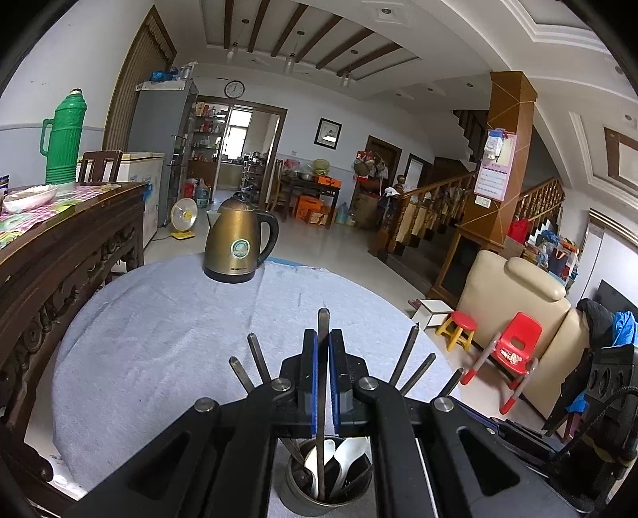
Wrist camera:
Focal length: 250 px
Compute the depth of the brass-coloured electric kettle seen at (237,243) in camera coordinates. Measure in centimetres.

58.6 cm.

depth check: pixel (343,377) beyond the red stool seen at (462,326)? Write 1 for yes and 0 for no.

0

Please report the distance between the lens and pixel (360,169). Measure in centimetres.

465.5 cm.

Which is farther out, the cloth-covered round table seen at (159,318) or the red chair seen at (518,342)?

The red chair.

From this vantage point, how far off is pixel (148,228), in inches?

72.9 in.

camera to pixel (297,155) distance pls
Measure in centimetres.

416.7 cm.

